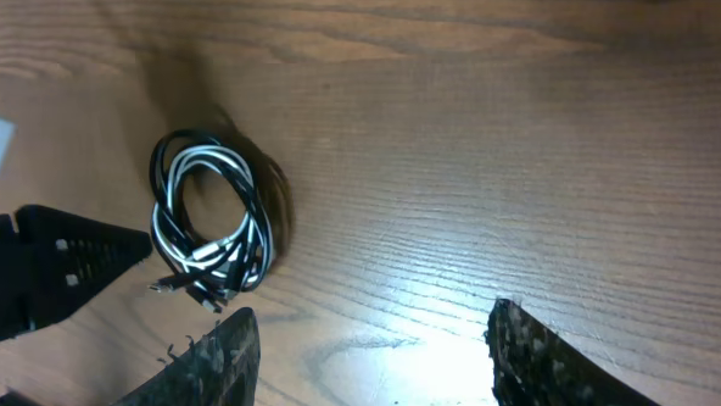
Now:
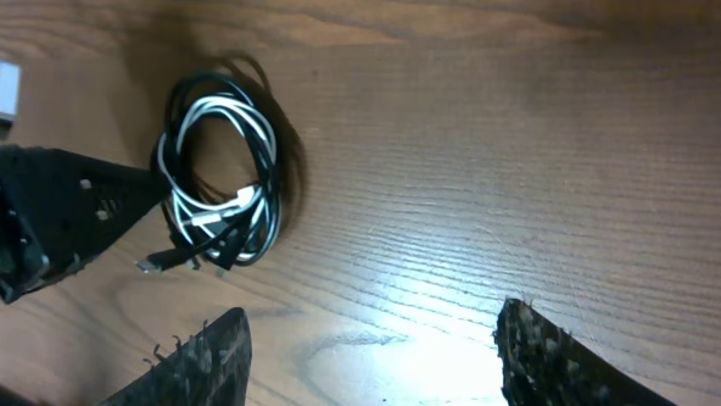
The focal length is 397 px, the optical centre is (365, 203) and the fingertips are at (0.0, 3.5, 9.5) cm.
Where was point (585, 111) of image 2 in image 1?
[586, 119]
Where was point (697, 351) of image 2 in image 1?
[701, 350]
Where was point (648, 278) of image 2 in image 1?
[651, 278]
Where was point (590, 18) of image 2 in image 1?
[589, 32]
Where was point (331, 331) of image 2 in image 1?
[344, 334]
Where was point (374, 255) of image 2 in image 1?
[385, 260]
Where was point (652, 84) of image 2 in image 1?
[649, 93]
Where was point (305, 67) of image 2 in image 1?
[317, 81]
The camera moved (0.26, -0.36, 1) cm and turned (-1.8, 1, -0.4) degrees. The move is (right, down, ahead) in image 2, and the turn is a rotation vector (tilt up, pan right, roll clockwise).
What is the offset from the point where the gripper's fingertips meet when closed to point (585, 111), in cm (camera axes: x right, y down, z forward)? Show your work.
Same point in image 1: (586, 119)
Lens distortion: small
Without the rotation = (586, 119) rotated by (1.8, -1, 0.4) degrees = (579, 108)
Disparity in x = 579 − 585 = -6 px, too small to triangulate
Depth by eye ≈ 19.5 cm
Right of the camera = (x − centre x) × depth ÷ focal length = (585 − 365) × 19.5 ÷ 397 = 10.8 cm
Down from the camera = (y − centre y) × depth ÷ focal length = (111 − 203) × 19.5 ÷ 397 = -4.5 cm
From the fingertips = (right, down, depth) − fingertips = (10.8, -4.5, 19.5) − (0.0, 3.5, 9.5) = (10.8, -8.0, 10.0) cm
Between the fingers? no
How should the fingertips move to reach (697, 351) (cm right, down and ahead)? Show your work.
Same point in image 1: (701, 350)
Lens distortion: small
Without the rotation = (701, 350) rotated by (1.8, -1, 0.4) degrees = (685, 336)
Disparity in y = 336 − 351 = -15 px
Pixels from centre = 336 − 203 = 133 px
Depth = (focal length × move down − pixels from centre × move ahead) ÷ disparity = (397 × (-0.36) − 133 × 1) ÷ (-15) = (-142.92 − 133) ÷ (-15) = -275.92 ÷ (-15) = 18.4 cm
Right of the camera ≈ 15.6 cm
Down from the camera ≈ 7.0 cm
From the fingertips = (right, down, depth) − fingertips = (15.6, 7.0, 18.4) − (0.0, 3.5, 9.5) = (15.6, 3.5, 8.9) cm
Between the fingers? no
